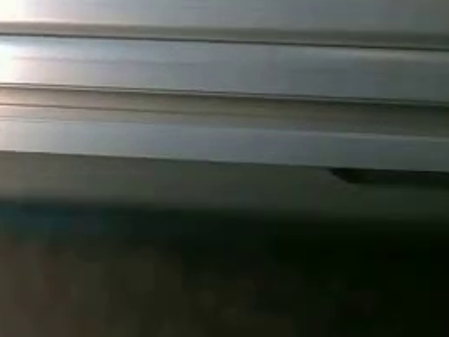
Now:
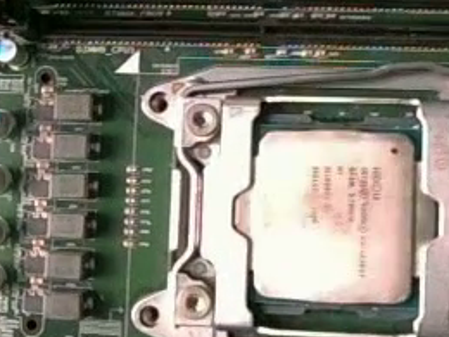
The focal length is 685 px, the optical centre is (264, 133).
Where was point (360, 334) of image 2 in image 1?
out of view
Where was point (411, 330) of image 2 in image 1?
out of view
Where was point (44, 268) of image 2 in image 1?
out of view
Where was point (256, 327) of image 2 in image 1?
out of view
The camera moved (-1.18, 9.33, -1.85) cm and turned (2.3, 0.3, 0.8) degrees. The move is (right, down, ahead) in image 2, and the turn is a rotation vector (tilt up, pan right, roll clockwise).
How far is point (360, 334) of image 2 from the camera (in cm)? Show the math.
Match in image 1: out of view, so can't triangulate
Depth: about 16.7 cm
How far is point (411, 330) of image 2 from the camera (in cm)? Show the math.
Match in image 1: out of view, so can't triangulate
Depth: about 17.0 cm
